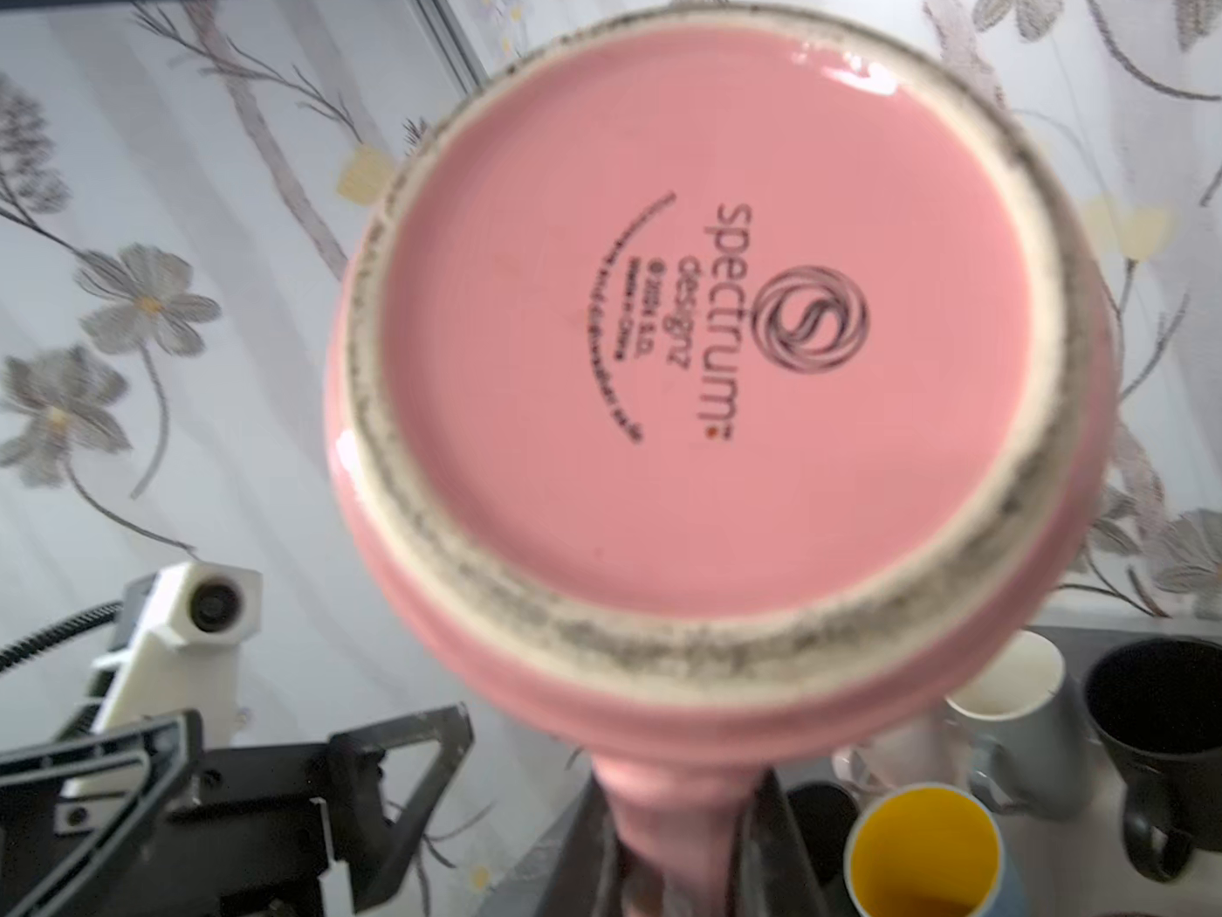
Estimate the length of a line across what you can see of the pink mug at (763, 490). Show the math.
Real size ≈ 8.5 cm
Opposite edges: (393, 185), (980, 668)
Apparent size = √((980 - 393)² + (668 - 185)²) = 760 px
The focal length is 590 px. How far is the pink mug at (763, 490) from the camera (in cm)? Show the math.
Depth = focal length × real size / apparent size = 590 × 8.5 / 760 = 6.6 cm
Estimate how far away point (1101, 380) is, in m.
0.064
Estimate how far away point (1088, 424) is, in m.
0.063
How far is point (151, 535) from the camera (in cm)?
54.9
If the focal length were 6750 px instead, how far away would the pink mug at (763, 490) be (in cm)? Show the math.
Depth = focal length × real size / apparent size = 6750 × 8.5 / 760 = 75.5 cm
